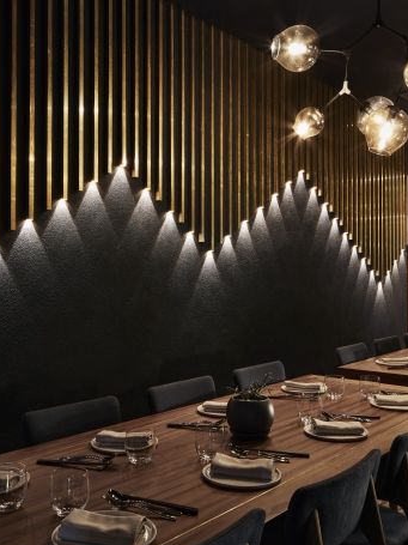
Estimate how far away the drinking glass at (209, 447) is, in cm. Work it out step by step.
Endpoints: (206, 428), (206, 463)
Actual size ≈ 12.3 cm
Size in the image = 463 - 428 = 35 px
Focal length ≈ 590 px
Depth = focal length * actual size / size in the image = 590 * 12.3 / 35 = 207.3 cm
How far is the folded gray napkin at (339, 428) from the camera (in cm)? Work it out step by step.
Endpoints: (312, 426), (366, 429)
Actual size ≈ 21.5 cm
Size in the image = sqrt((366 - 312)^2 + (429 - 426)^2) = 54 px
Depth = focal length * actual size / size in the image = 590 * 21.5 / 54 = 234.9 cm
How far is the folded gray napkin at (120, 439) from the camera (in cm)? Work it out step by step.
Endpoints: (95, 434), (150, 434)
Actual size ≈ 20.3 cm
Size in the image = 150 - 95 = 55 px
Depth = focal length * actual size / size in the image = 590 * 20.3 / 55 = 217.8 cm
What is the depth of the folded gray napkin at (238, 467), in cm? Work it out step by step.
Endpoints: (209, 464), (274, 471)
Actual size ≈ 20.8 cm
Size in the image = sqrt((274 - 209)^2 + (471 - 464)^2) = 65 px
Depth = focal length * actual size / size in the image = 590 * 20.8 / 65 = 188.8 cm
